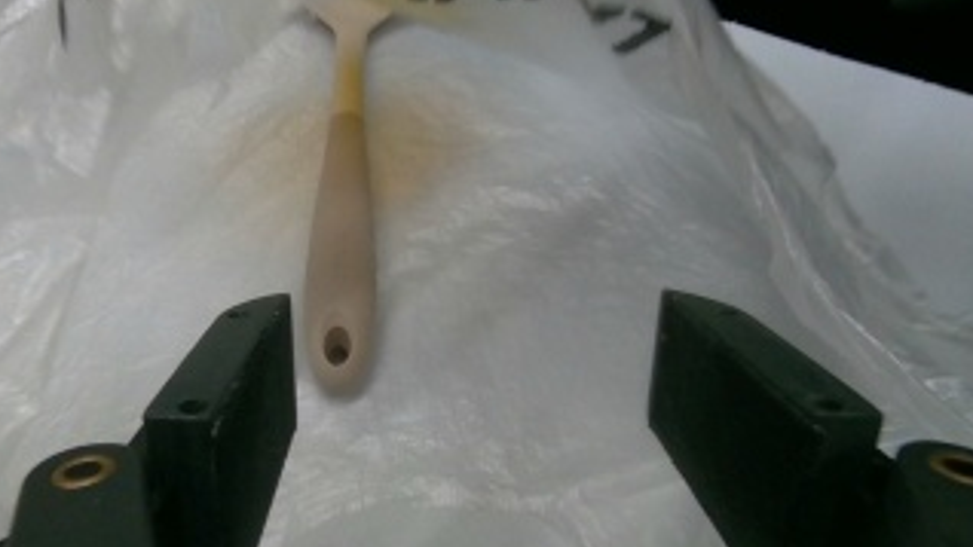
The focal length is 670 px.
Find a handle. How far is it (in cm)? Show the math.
Position in the image: (338, 273)
Opposite edges: (310, 253), (374, 253)
Size in pixels = 374 − 310 = 64 px
Actual size ≈ 2.2 cm
Depth = focal length × actual size ÷ size in pixels = 670 × 2.2 ÷ 64 = 23.0 cm
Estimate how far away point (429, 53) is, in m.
0.340
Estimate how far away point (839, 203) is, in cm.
26.3
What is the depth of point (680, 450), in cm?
9.2
